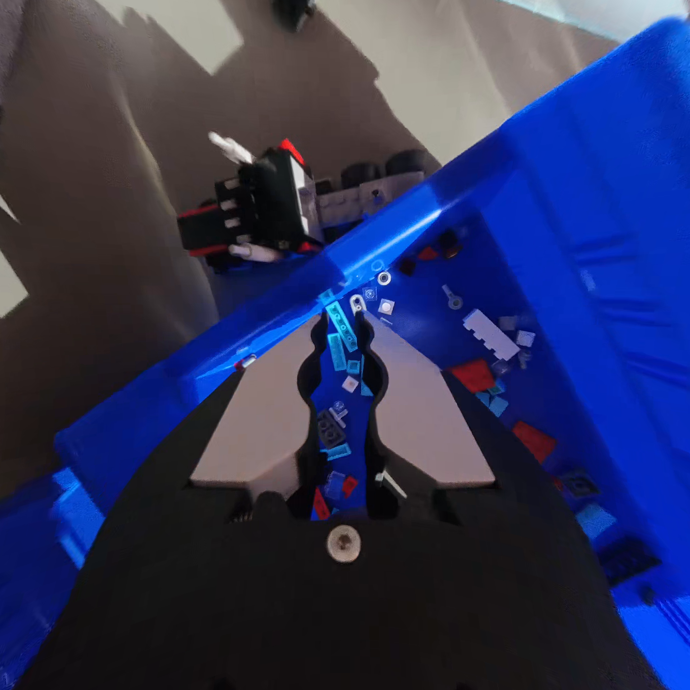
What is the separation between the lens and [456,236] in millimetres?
158

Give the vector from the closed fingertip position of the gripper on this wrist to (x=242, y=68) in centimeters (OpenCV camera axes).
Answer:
(-5.8, -14.4, 1.4)

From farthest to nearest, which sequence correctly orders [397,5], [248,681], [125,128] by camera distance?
[125,128]
[397,5]
[248,681]

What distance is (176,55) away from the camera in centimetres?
17.2

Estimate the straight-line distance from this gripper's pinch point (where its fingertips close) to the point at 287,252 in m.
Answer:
0.046

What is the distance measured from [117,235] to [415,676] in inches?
10.52

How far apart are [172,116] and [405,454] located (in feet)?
0.771

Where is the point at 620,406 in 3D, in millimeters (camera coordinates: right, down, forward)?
(127, 28, 133)

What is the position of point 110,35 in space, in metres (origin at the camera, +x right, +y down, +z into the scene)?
(-0.143, -0.189, 0.177)

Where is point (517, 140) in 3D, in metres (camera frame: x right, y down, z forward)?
(0.063, -0.074, 0.105)

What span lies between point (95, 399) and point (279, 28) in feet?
0.950

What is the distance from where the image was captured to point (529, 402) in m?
0.171

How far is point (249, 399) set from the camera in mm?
84

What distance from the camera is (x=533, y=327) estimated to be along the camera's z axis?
16.2cm

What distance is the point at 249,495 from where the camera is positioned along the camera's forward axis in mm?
63

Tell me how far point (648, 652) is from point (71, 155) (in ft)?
1.551

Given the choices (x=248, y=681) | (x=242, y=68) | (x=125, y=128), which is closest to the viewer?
(x=248, y=681)

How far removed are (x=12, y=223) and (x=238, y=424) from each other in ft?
0.948

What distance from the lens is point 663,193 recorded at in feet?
0.232

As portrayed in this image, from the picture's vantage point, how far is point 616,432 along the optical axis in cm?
14.7

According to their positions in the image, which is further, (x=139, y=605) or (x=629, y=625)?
(x=629, y=625)

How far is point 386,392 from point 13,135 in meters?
0.317

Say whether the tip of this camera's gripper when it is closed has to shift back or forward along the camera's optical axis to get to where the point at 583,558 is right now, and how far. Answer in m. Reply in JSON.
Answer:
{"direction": "back", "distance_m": 0.100}

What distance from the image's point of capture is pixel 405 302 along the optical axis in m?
0.173

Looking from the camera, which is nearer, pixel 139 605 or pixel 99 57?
pixel 139 605

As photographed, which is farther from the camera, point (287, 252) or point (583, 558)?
point (287, 252)

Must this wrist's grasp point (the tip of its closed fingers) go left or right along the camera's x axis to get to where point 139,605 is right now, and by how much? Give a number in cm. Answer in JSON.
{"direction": "left", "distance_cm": 2.9}
